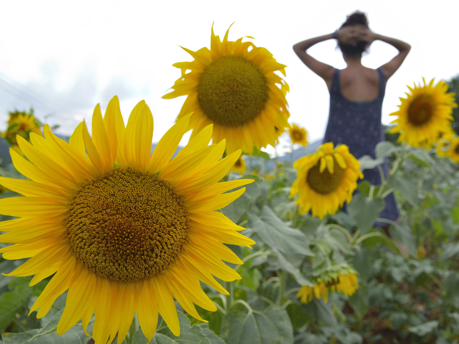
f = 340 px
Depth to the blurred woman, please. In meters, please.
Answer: Roughly 2.01 meters
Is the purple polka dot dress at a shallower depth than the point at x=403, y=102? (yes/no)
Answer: No
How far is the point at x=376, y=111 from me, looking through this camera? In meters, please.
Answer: Roughly 2.06 meters
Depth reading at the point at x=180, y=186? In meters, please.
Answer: Roughly 0.72 meters
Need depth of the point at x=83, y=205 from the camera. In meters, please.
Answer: Roughly 0.69 meters
